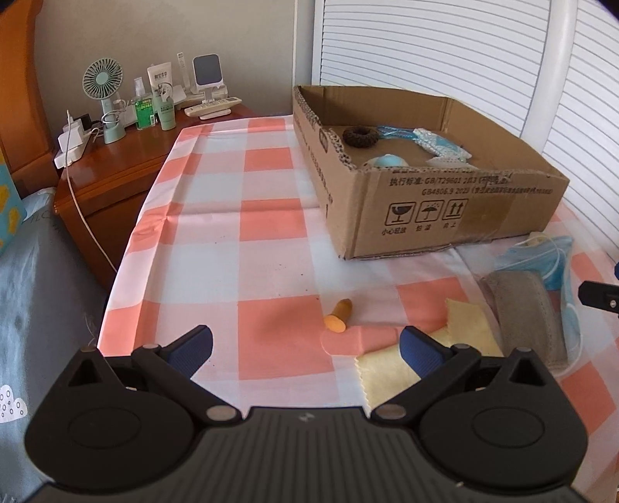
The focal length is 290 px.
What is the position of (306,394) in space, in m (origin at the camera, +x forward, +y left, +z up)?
(0.148, 0.000, -0.075)

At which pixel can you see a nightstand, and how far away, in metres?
(115, 170), 0.427 metres

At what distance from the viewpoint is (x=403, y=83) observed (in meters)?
0.60

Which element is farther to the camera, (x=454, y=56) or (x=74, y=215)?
(x=454, y=56)

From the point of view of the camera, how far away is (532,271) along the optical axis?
18.4cm

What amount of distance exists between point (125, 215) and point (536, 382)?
0.61 m

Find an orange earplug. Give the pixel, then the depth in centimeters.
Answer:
[338,316], 17.2 centimeters

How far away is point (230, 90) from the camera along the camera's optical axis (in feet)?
2.65

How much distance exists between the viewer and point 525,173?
0.18 metres

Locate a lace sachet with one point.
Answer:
[441, 147]

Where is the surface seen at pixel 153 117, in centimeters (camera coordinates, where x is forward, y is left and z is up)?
(55.1, 36.1, 33.5)

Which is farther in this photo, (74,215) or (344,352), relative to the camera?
(74,215)

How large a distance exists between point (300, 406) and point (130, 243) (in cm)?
20.3

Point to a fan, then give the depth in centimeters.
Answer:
[103, 97], 45.8 centimeters

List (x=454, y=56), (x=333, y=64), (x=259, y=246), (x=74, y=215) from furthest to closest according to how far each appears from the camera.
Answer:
(x=333, y=64) → (x=454, y=56) → (x=74, y=215) → (x=259, y=246)

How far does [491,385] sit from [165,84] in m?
0.68

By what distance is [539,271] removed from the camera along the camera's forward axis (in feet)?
0.60

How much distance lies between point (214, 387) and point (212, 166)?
24.9 centimetres

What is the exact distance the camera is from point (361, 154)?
0.998ft

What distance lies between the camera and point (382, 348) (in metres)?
0.17

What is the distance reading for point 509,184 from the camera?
18.2cm

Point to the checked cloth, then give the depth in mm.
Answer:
(216, 240), 226 mm

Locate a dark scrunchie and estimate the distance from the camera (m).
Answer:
(361,136), 0.308 m
